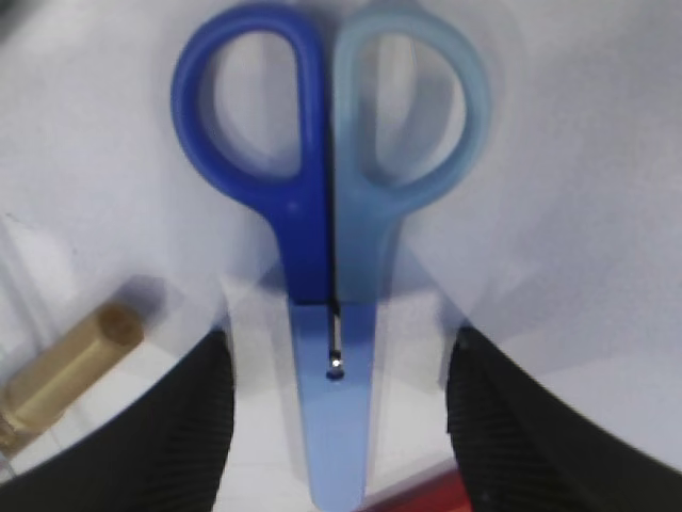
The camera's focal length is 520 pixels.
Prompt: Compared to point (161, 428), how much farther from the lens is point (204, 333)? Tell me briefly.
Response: 3.7 centimeters farther.

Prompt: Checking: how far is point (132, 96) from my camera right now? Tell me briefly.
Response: Its depth is about 9.1 centimeters.

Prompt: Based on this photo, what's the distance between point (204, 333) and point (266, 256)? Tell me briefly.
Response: Around 2.5 centimeters, point to point.

